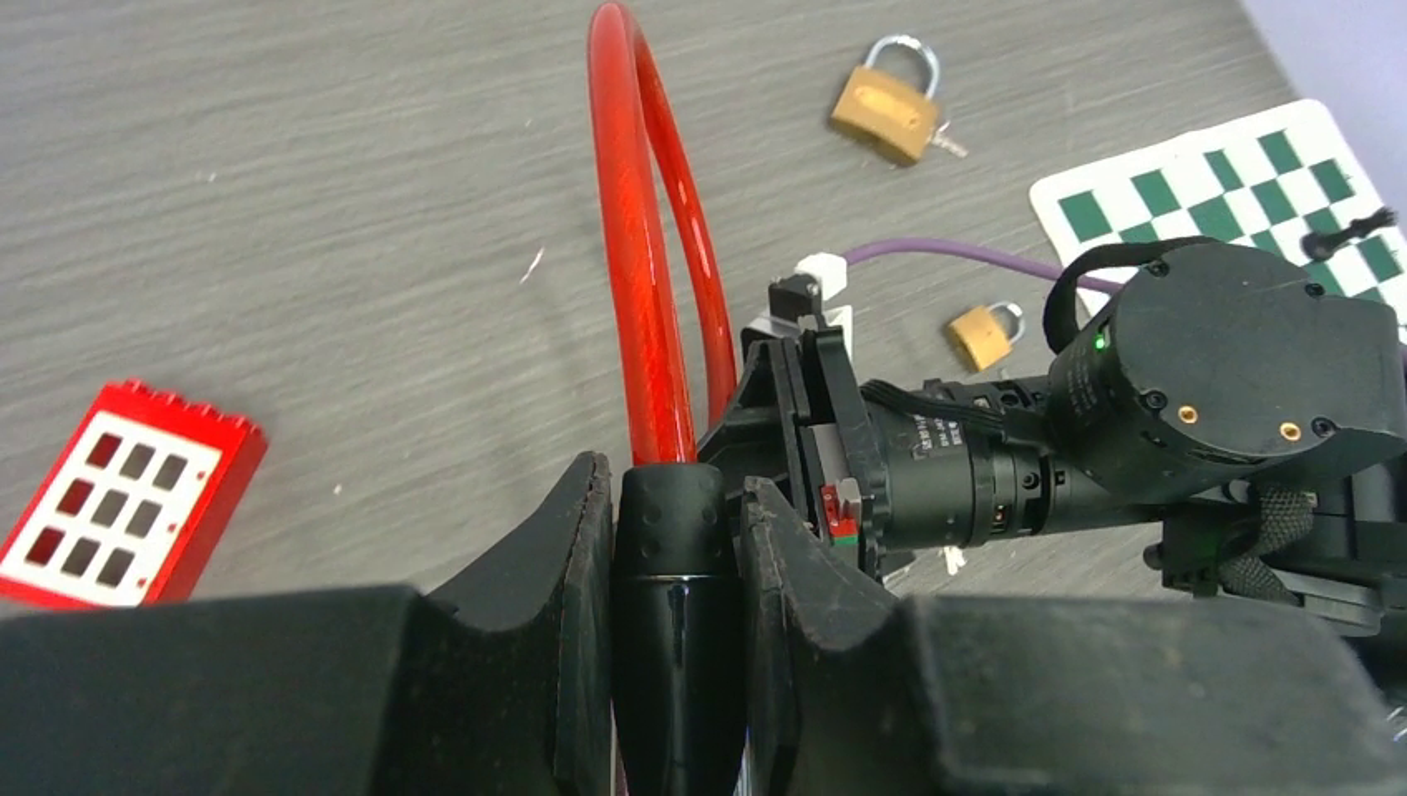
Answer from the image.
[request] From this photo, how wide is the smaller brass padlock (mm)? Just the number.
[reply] 37
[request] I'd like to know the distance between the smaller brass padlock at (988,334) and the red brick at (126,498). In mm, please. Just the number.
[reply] 470
